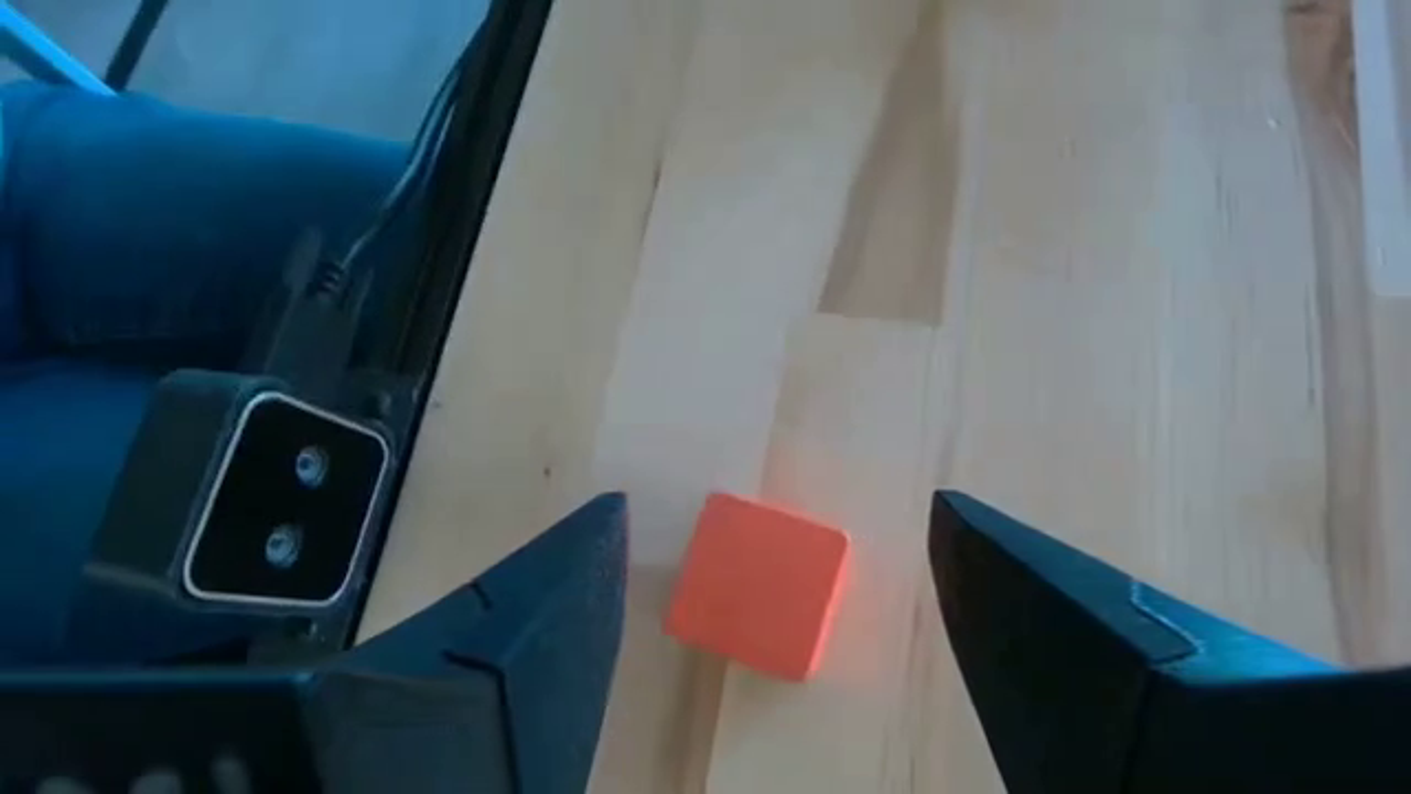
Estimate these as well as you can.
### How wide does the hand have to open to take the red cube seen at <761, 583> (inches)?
about 1.2 inches

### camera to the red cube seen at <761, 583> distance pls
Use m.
about 0.136 meters

